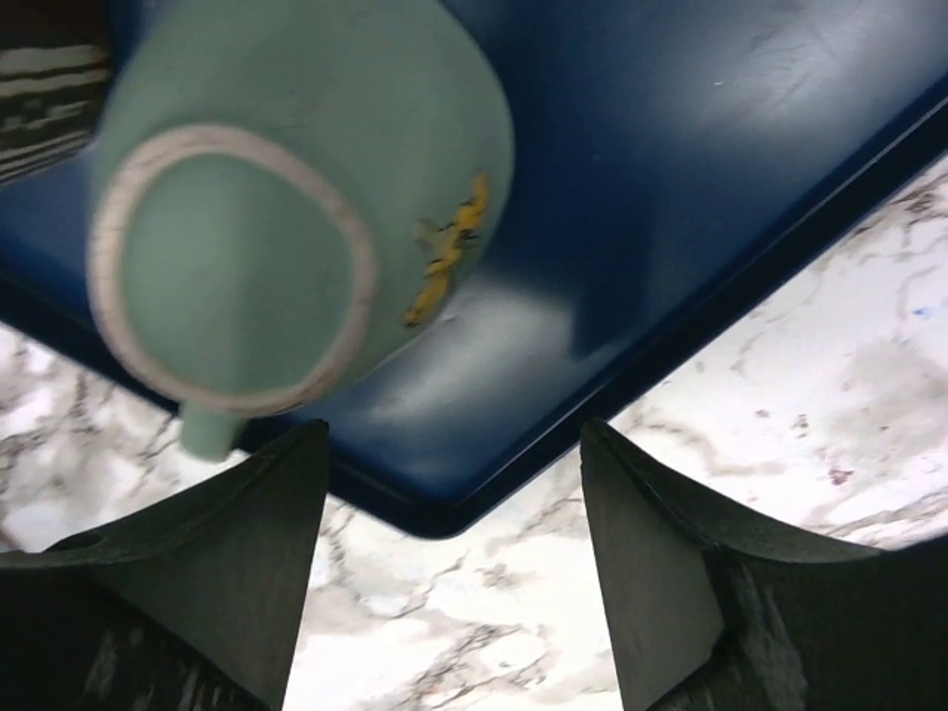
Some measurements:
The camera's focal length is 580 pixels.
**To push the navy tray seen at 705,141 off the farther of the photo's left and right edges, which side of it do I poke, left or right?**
right

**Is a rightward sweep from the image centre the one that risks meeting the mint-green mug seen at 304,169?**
no

